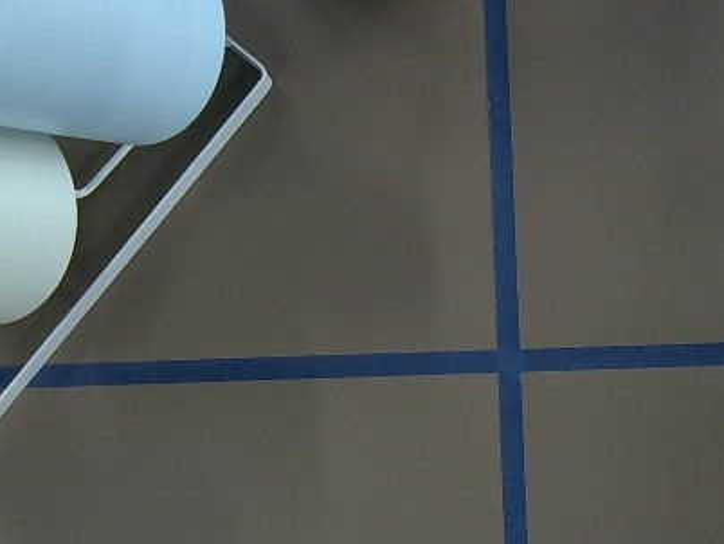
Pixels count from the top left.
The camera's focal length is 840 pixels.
Input: depth from camera for pixel (x=519, y=307)
Output: roughly 0.354 m
Input: I want to know how far pixel (x=366, y=222) is from the camera.
Output: roughly 0.361 m
Input: Could you check if pixel (x=674, y=523) is closer to the camera than 0.4 m?
Output: yep
Input: Check whether the distance from the camera to pixel (x=627, y=125) exceeds 0.5 m.
Output: nope
Input: What's the z-distance of pixel (x=173, y=314) from the camera?
Output: roughly 0.364 m
Input: How far is pixel (x=485, y=384) from where the picture was taken?
Output: roughly 0.353 m
